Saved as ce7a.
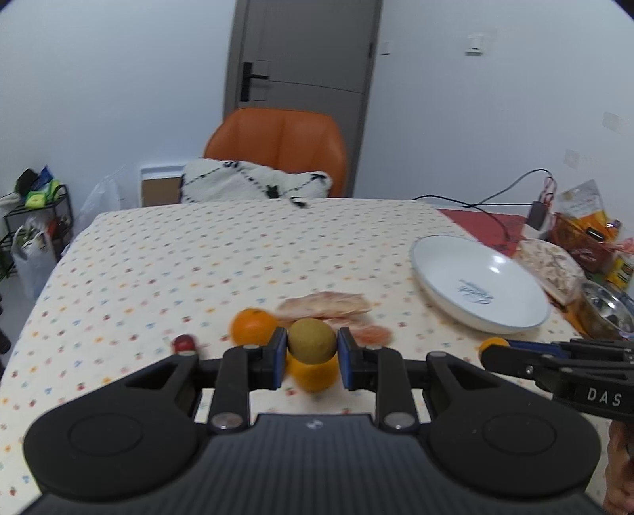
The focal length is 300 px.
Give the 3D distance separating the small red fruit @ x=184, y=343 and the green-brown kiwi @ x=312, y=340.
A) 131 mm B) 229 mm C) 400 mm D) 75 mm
A) 131 mm
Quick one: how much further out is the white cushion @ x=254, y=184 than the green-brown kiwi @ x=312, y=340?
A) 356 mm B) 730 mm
B) 730 mm
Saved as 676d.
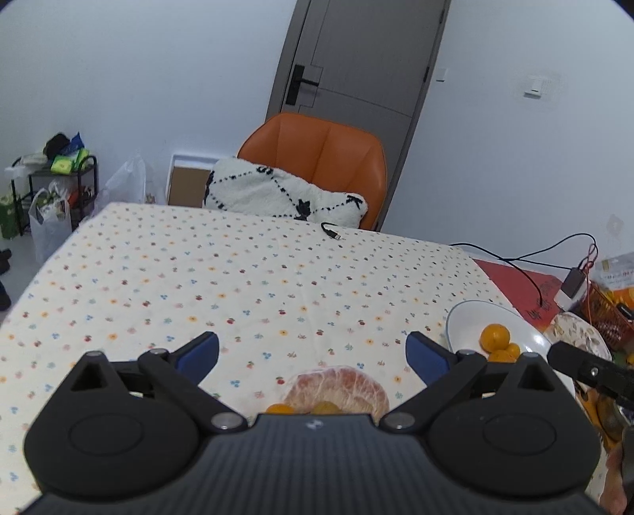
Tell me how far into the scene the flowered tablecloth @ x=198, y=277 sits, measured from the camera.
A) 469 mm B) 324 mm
B) 324 mm
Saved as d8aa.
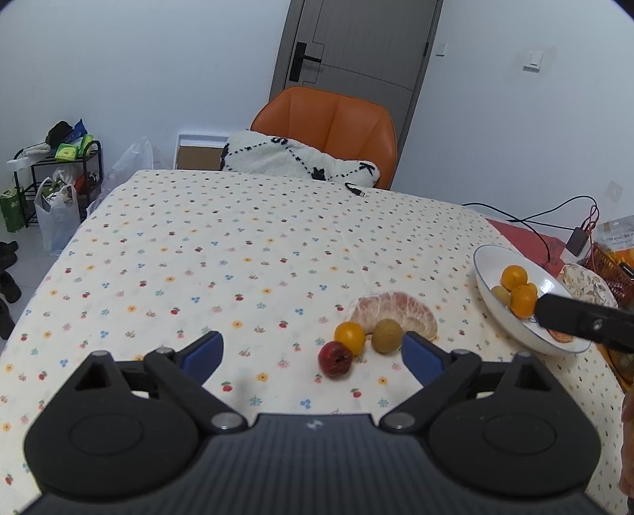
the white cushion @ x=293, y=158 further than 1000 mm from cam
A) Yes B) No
B) No
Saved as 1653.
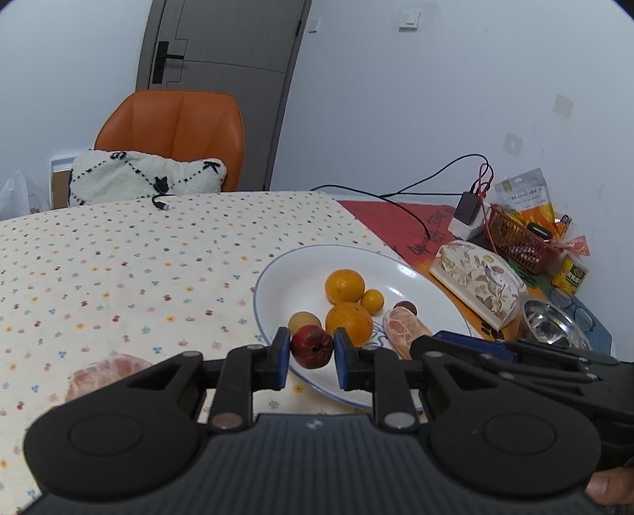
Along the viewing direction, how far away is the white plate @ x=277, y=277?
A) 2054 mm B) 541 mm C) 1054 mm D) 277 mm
D) 277 mm
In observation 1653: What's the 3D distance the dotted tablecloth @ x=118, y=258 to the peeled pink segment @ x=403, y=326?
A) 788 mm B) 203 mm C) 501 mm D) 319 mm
D) 319 mm
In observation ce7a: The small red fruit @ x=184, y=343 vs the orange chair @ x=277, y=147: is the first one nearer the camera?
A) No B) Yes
B) Yes
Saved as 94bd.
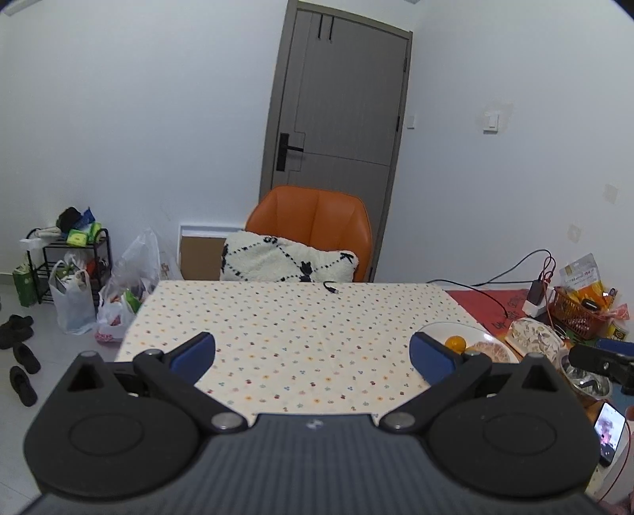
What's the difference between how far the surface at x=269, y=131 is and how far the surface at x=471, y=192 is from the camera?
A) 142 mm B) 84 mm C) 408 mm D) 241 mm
C) 408 mm
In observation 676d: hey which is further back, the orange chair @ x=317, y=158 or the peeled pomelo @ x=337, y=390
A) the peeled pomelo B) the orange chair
B) the orange chair
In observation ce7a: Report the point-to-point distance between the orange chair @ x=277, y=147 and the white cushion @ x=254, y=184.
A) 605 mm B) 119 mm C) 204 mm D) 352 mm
C) 204 mm
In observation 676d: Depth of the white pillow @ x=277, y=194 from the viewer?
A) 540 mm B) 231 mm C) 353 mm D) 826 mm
D) 826 mm
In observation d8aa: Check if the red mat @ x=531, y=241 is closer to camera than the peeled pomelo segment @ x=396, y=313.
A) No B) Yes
A) No
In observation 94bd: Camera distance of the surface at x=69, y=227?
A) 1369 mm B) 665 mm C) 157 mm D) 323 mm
A) 1369 mm
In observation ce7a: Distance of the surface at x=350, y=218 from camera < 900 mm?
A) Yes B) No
A) Yes
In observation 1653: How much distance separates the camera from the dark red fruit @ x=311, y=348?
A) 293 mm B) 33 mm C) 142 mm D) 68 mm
C) 142 mm
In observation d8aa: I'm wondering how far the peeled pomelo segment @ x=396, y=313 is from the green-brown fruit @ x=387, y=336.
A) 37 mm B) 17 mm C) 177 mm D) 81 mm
A) 37 mm
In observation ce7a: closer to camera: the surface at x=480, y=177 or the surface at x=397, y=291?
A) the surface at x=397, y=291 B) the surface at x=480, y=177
A) the surface at x=397, y=291
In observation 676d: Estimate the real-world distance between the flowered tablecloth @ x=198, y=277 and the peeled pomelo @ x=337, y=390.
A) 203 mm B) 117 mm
A) 203 mm
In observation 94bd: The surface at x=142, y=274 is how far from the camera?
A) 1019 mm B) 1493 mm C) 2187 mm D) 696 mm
B) 1493 mm
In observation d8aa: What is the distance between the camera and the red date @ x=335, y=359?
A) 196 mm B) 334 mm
A) 196 mm
